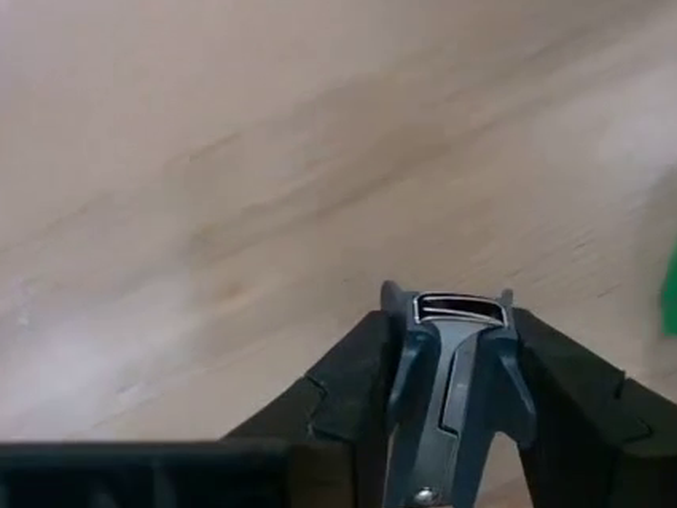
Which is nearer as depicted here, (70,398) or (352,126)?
(352,126)

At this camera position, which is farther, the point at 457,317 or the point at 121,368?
the point at 121,368

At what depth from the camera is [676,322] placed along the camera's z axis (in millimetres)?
99

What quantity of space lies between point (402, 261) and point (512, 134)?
3.7 cm

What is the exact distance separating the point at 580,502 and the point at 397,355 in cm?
3.8

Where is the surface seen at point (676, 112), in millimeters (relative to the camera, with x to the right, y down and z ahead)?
(73, -31, 103)

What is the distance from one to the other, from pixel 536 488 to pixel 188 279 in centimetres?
8.5

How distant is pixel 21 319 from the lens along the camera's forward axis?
12.9 cm

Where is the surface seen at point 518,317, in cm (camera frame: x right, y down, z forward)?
(3.5, 1.2, 9.7)

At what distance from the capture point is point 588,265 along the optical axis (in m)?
0.112

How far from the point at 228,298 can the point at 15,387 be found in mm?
58

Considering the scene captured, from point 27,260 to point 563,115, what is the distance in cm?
12.5

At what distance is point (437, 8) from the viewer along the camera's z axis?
10.5cm

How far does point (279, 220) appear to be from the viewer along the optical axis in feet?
0.386

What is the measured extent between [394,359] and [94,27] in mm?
93

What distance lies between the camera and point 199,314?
124 millimetres

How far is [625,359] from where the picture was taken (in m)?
0.115

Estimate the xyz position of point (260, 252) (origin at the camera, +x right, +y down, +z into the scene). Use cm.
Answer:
(-1.7, 0.0, 12.0)

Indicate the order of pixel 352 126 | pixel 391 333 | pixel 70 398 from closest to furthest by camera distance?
pixel 391 333 < pixel 352 126 < pixel 70 398

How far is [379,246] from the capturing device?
11.6 centimetres

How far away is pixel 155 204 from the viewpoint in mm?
120

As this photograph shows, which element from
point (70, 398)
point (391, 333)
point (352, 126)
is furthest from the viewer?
point (70, 398)
